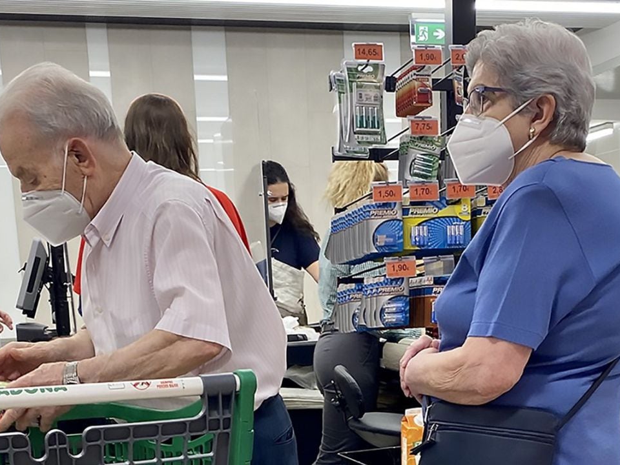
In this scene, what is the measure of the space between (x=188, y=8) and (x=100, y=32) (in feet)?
2.69

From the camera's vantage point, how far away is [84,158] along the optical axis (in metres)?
1.12

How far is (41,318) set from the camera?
493cm

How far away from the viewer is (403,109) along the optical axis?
2560 mm

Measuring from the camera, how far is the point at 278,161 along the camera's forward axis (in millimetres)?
5255

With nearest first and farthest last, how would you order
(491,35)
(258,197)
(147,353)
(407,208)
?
(147,353)
(491,35)
(407,208)
(258,197)

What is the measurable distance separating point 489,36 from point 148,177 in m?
0.69

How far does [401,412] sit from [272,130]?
312 cm

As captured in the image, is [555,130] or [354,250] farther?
[354,250]

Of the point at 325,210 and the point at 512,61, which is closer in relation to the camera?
the point at 512,61

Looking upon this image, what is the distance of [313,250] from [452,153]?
2.68 m

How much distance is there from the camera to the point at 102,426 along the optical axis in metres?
0.74

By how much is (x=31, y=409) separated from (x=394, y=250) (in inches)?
67.5

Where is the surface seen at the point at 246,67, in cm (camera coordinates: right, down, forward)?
(-54, -139, 525)

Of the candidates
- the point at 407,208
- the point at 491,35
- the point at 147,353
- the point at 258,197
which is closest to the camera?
the point at 147,353

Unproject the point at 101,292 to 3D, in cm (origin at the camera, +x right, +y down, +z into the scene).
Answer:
(-39, 11, 117)

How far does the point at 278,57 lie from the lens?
5.32m

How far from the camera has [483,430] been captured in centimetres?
111

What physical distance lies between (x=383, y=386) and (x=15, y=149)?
86.0 inches

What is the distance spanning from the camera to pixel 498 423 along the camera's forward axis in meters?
1.10

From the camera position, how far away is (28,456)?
0.73 m

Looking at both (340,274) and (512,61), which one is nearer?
(512,61)

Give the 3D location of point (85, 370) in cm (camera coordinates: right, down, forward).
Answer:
(-35, 22, 97)
